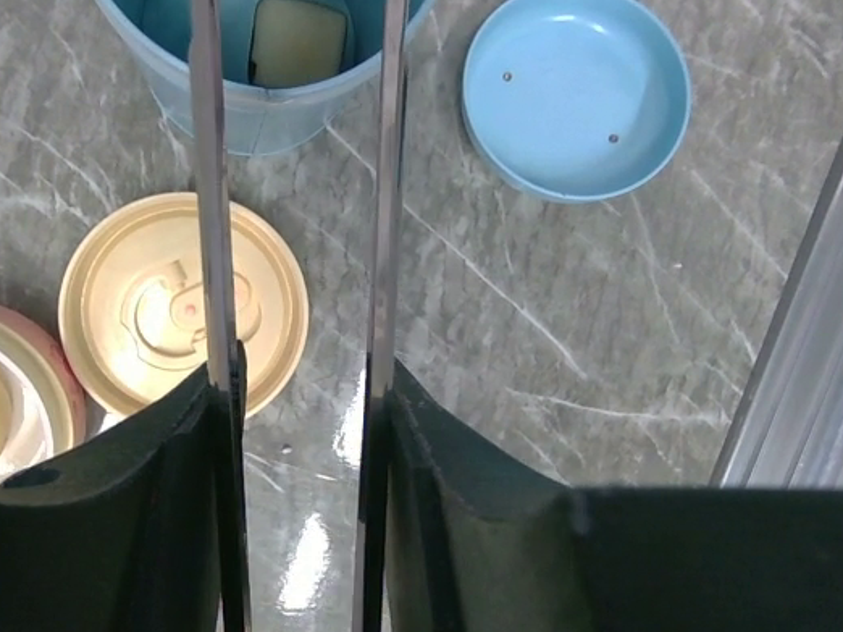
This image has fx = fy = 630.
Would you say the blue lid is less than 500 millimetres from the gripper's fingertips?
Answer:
Yes
